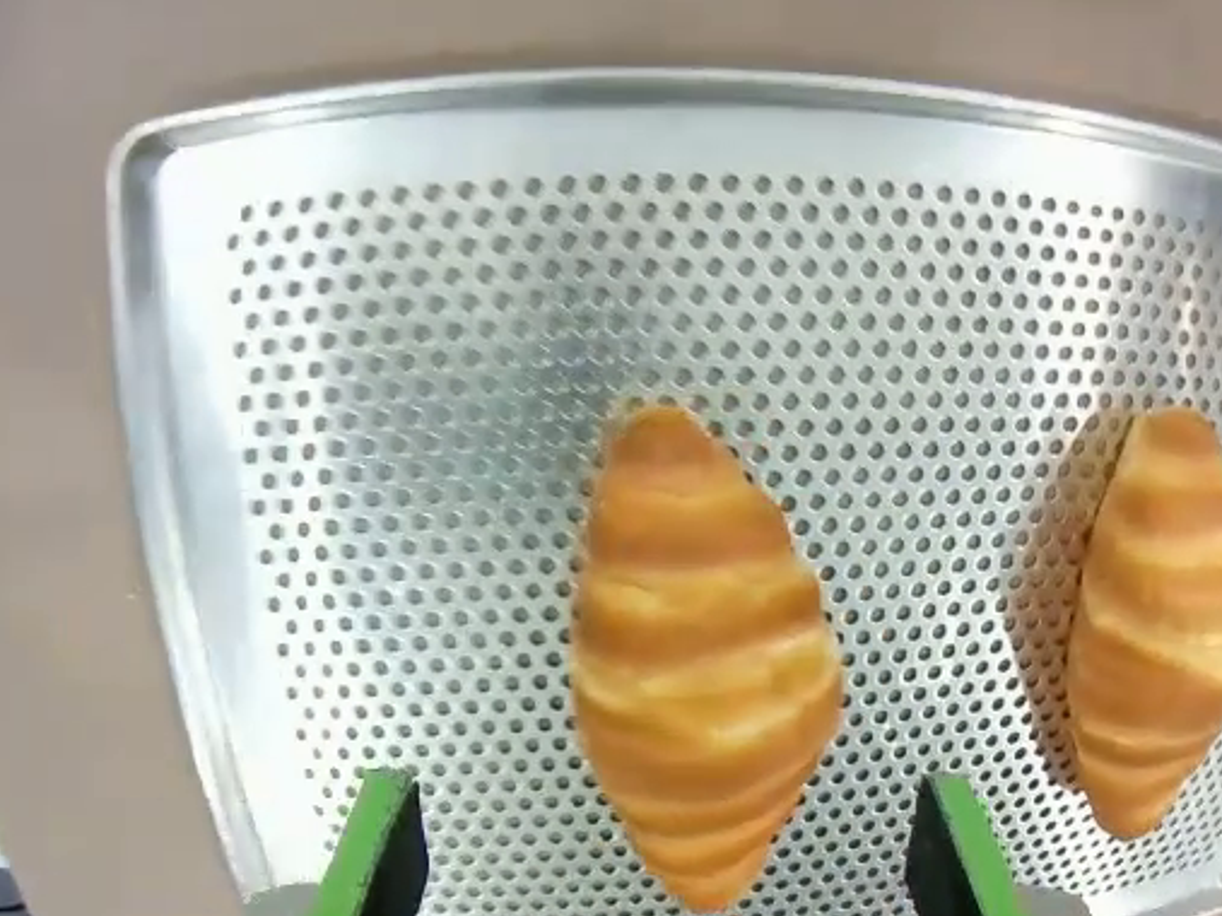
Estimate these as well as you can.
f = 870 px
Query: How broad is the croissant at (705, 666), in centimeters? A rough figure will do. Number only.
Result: 7
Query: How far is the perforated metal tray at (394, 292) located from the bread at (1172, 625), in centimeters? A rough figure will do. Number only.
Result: 22
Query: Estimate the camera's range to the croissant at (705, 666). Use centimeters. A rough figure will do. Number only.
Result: 19
